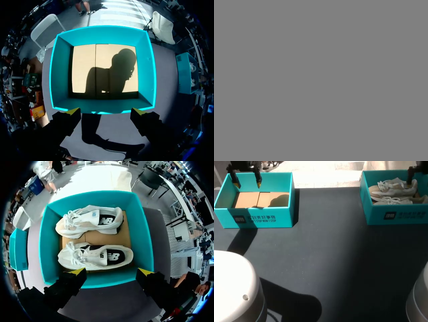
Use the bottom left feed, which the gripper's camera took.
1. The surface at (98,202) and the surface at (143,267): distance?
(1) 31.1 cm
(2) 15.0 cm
1
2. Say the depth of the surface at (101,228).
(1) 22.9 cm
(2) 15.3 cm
1
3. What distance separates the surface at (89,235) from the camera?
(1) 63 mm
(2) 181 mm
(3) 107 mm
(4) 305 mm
4
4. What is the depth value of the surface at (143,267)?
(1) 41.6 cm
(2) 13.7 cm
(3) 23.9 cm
3
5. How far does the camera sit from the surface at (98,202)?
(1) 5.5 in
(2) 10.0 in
2
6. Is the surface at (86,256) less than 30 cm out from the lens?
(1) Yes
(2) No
1
